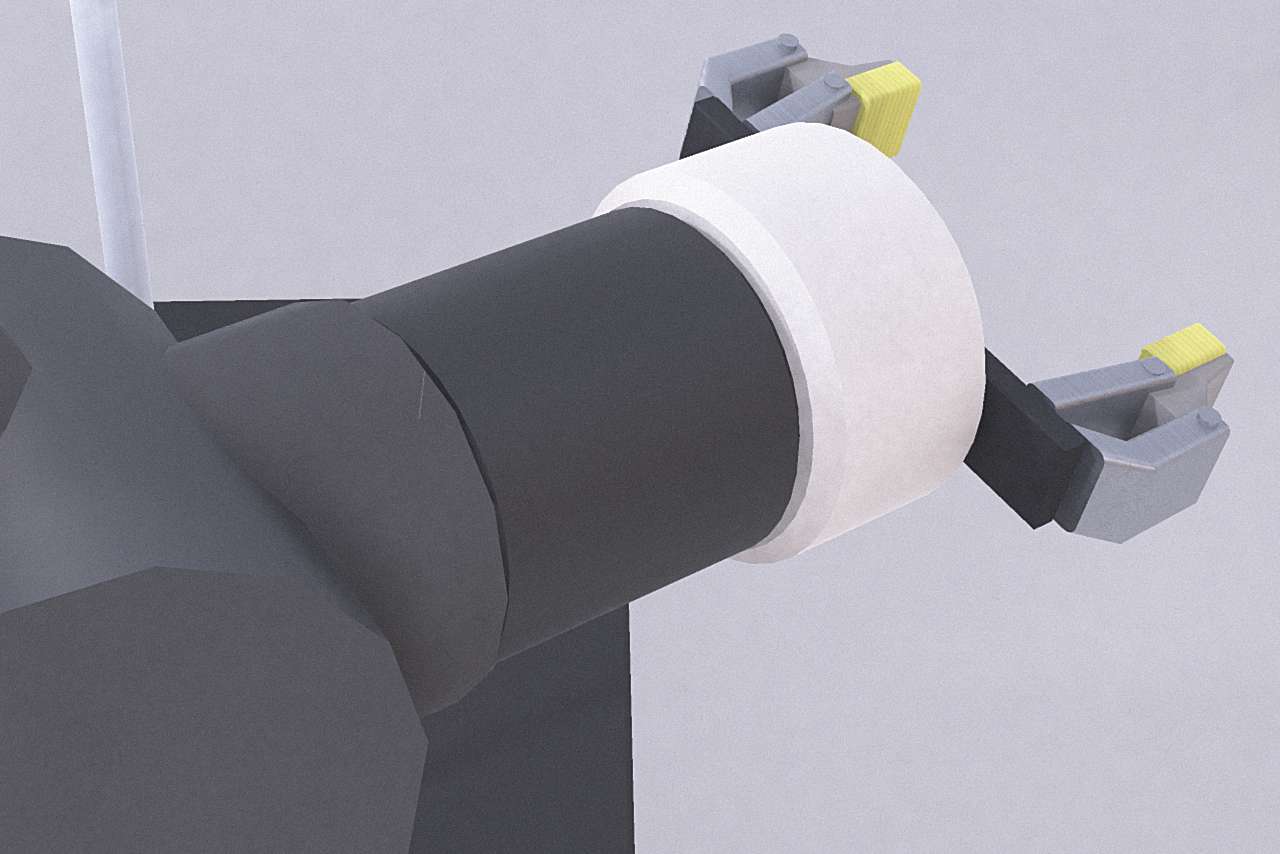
If you stretched a string from the point at (153, 719) straight to the point at (645, 794), how long would it be, in m? Just the number.
Answer: 1.4
If you stretched a string from the point at (543, 253) straight to the point at (1125, 347), how long would it be, in m? Just the number.
Answer: 1.7
If you stretched a string from the point at (771, 270) straight to the point at (246, 37), how long would it be, in m? Just the number.
Answer: 2.2
